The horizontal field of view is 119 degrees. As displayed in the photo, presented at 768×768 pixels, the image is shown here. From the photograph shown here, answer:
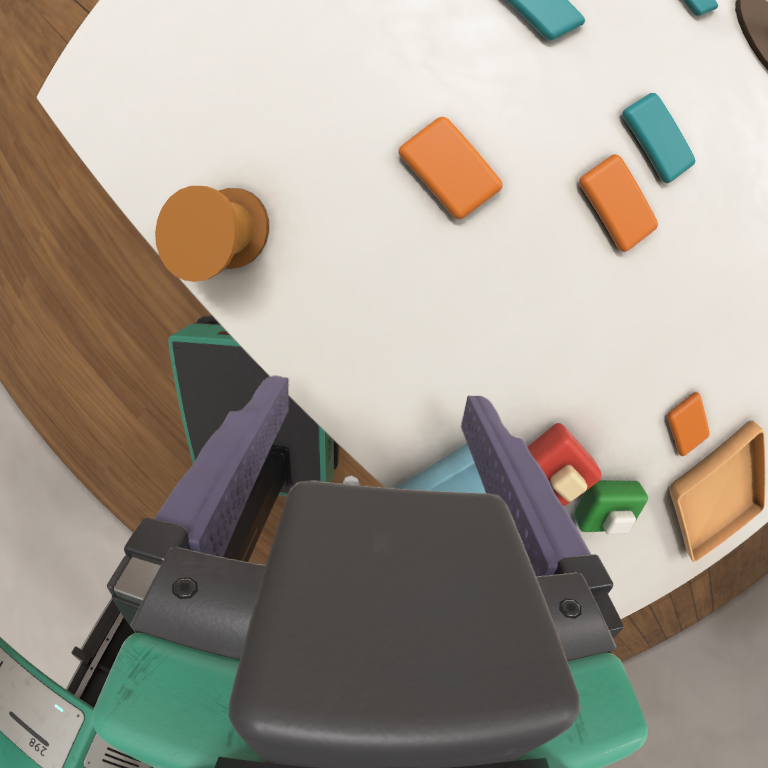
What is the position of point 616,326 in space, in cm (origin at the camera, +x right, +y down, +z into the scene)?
(16.5, -4.1, 22.5)

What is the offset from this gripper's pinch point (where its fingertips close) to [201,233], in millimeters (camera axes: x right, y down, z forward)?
(-98, -92, 8)

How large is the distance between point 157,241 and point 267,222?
72mm

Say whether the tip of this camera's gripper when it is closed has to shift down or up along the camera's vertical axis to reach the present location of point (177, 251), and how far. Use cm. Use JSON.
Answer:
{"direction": "up", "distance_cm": 8.5}

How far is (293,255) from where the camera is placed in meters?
0.227

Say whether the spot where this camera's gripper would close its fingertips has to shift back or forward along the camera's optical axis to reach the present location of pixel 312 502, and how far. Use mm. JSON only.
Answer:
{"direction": "back", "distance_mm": 124}

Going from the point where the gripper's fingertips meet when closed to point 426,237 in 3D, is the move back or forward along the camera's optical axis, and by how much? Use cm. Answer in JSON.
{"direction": "forward", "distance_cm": 4.7}

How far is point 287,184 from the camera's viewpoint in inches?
8.15

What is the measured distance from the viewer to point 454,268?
22.2cm

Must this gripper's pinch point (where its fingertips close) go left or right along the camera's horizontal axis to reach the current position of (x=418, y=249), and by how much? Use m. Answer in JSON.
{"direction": "right", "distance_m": 0.025}

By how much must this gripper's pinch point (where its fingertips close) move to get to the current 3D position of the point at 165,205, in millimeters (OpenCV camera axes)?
(-122, -111, 1)

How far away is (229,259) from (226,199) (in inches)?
1.33

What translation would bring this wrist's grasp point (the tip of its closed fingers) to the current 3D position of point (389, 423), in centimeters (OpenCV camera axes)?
(0.7, 2.1, 10.7)

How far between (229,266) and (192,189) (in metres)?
0.069

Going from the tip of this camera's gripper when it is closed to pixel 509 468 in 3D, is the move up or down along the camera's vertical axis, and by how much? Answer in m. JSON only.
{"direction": "down", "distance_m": 0.019}

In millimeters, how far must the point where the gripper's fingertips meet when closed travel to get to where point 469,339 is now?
102

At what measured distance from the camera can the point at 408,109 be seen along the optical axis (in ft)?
0.593

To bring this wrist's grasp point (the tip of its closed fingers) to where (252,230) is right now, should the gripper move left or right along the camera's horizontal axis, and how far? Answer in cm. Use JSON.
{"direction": "left", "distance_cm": 8.2}

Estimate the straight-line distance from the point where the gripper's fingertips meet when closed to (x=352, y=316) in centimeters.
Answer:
9.3

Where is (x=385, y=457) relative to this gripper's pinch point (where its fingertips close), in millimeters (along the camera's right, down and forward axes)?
(4, 50, 122)
